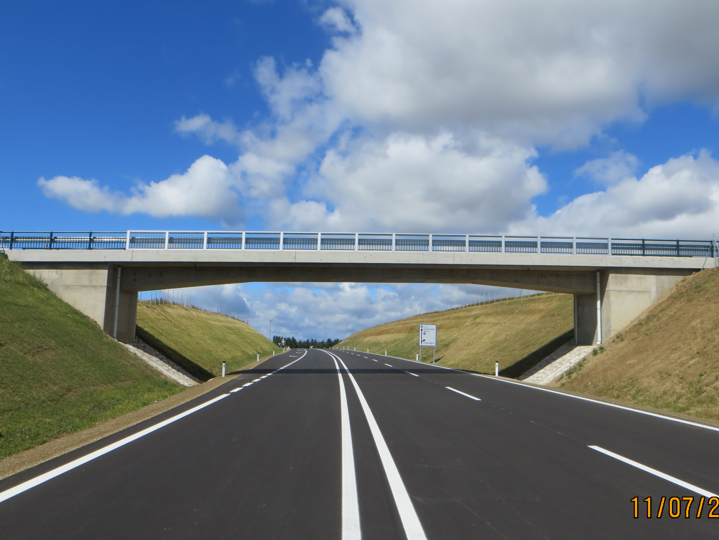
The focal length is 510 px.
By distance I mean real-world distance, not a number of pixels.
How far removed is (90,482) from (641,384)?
1679 centimetres

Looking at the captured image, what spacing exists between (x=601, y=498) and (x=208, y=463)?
510 centimetres

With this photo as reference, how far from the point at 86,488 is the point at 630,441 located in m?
8.28

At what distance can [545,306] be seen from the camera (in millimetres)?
52426

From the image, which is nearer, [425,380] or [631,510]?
[631,510]

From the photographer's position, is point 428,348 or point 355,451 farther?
point 428,348

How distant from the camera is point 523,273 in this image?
84.5 feet

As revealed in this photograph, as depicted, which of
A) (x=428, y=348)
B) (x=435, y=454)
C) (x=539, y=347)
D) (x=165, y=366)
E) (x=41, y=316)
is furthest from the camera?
(x=428, y=348)

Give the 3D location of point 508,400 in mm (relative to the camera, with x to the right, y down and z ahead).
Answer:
(4473, 3907, 14934)

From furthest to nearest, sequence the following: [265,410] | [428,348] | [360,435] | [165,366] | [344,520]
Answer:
1. [428,348]
2. [165,366]
3. [265,410]
4. [360,435]
5. [344,520]

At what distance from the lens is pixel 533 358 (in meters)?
30.6

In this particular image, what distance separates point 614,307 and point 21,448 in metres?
24.1

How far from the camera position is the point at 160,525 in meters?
4.85

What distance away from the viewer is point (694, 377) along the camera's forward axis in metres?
15.2

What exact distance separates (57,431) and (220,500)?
748 centimetres

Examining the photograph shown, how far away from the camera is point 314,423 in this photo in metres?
10.6

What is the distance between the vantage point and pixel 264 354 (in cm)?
6817

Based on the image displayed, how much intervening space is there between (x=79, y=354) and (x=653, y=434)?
1768 centimetres

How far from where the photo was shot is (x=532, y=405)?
13.9 m

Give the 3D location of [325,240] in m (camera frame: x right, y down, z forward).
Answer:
(-1.65, -1.42, 25.10)

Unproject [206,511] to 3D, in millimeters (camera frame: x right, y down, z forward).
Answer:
(-1544, 2456, 5196)

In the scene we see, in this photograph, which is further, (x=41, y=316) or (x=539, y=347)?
(x=539, y=347)

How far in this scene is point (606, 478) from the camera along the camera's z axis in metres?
6.24
